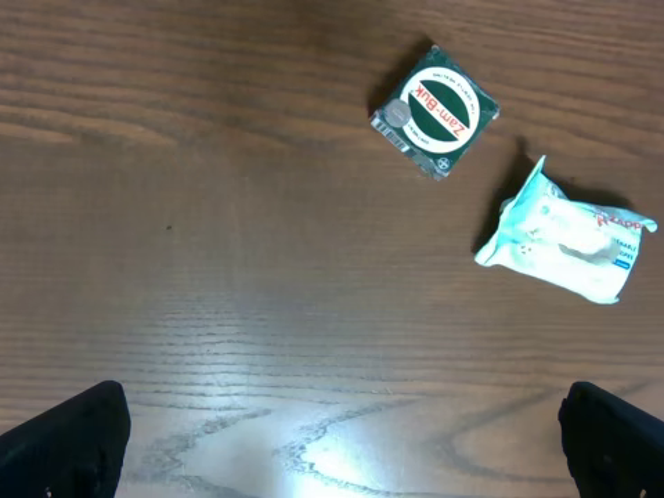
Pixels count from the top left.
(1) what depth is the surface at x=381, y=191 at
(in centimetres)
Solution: 31.9
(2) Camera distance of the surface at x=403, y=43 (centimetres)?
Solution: 31.6
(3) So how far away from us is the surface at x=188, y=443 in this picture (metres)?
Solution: 0.310
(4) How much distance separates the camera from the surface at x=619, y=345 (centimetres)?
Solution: 35.2
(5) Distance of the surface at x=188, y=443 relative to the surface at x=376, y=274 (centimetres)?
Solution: 17.5
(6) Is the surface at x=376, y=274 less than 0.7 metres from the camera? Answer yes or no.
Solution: yes
